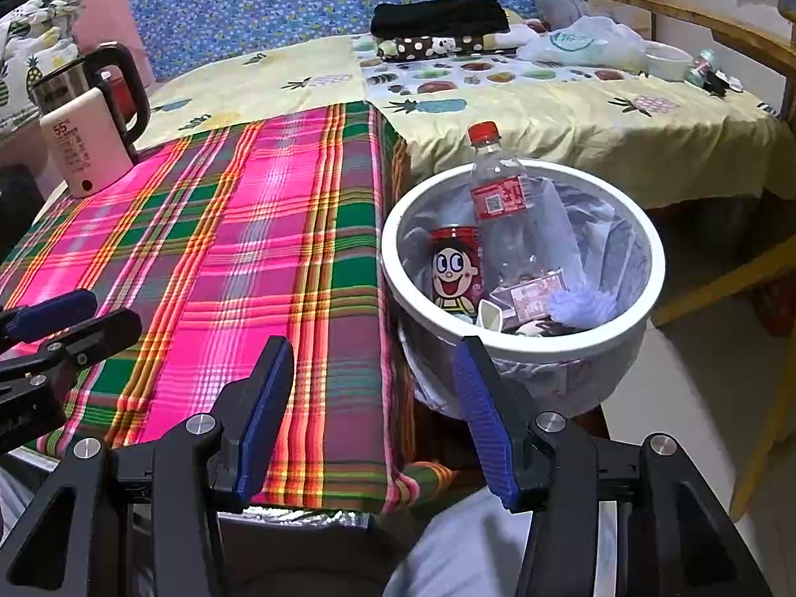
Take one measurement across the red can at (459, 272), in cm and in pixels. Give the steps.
Physical size ≈ 4.6 cm
Endpoints: (431, 272), (481, 272)
Apparent size = 481 - 431 = 50 px
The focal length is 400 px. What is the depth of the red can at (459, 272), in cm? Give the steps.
Distance from the camera = focal length · physical size / apparent size = 400 · 4.6 / 50 = 36.8 cm
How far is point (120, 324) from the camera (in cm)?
15.5
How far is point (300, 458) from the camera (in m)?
0.199
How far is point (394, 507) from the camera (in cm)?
19.0
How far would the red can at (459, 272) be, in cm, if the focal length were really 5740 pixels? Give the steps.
Distance from the camera = focal length · physical size / apparent size = 5740 · 4.6 / 50 = 528.1 cm
